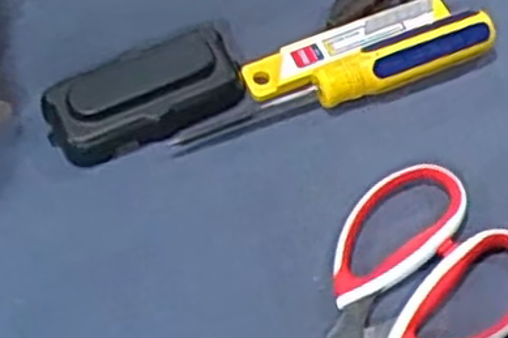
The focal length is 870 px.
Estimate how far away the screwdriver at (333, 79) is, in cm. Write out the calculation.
Edges: (170, 141), (497, 30)
Actual span across the line of sight ~ 19.9 cm
Span in pixels = sqrt((497 - 170)**2 + (141 - 30)**2) = 345 px
Distance = focal length * actual span / span in pixels = 870 * 19.9 / 345 = 50.2 cm
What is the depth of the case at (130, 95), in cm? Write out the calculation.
Edges: (49, 140), (238, 64)
Actual span across the line of sight ~ 11.5 cm
Span in pixels = sqrt((238 - 49)**2 + (140 - 64)**2) = 204 px
Distance = focal length * actual span / span in pixels = 870 * 11.5 / 204 = 49.0 cm
